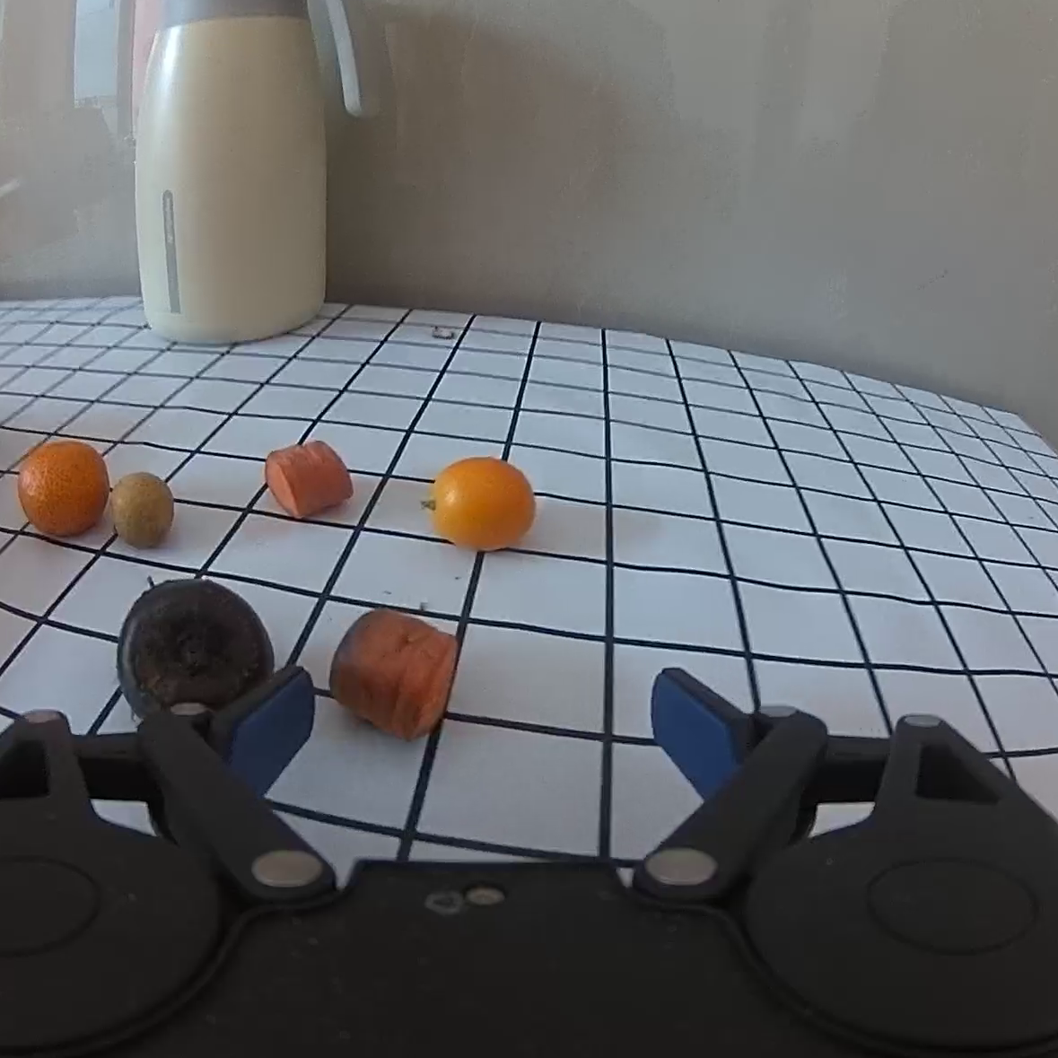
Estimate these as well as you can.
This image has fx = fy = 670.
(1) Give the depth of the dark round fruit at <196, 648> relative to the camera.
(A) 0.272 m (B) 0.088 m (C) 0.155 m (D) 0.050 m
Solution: (C) 0.155 m
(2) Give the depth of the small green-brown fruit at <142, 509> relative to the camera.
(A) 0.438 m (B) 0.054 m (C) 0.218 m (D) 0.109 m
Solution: (C) 0.218 m
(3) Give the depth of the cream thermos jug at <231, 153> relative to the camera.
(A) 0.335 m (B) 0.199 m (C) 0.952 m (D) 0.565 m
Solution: (A) 0.335 m
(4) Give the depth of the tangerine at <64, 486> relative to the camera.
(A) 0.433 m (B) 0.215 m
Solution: (B) 0.215 m
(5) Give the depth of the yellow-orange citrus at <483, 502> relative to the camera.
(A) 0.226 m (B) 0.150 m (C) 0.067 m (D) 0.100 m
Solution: (A) 0.226 m
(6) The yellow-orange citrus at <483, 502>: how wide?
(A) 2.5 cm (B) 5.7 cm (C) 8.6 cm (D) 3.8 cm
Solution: (D) 3.8 cm
